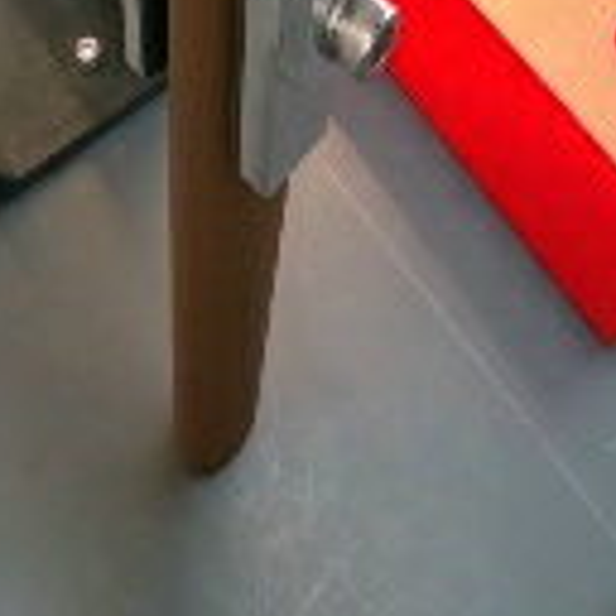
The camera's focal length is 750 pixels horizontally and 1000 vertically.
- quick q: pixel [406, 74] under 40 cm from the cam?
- Yes
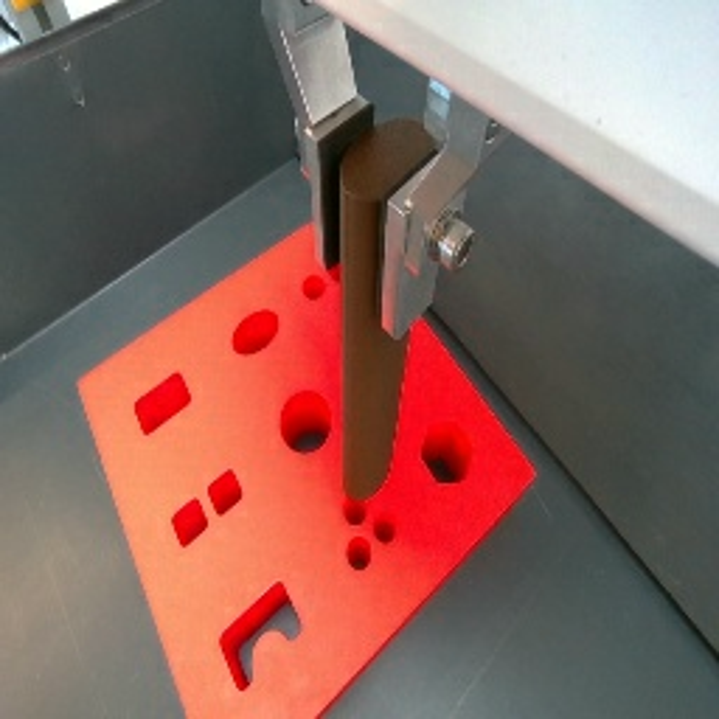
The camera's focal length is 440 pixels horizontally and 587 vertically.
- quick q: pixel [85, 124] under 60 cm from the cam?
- Yes
